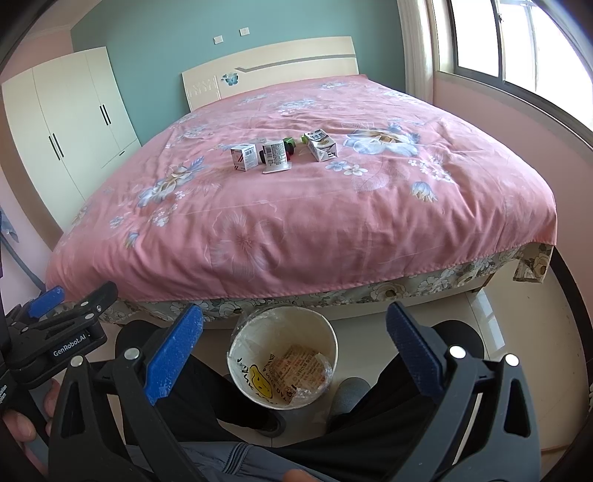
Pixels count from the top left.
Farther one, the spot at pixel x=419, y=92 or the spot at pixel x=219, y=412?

the spot at pixel x=419, y=92

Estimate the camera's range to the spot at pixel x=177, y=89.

roughly 183.3 centimeters

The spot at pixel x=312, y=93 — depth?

roughly 121.7 centimeters

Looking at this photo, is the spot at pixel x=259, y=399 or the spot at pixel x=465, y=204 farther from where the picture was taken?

the spot at pixel x=259, y=399

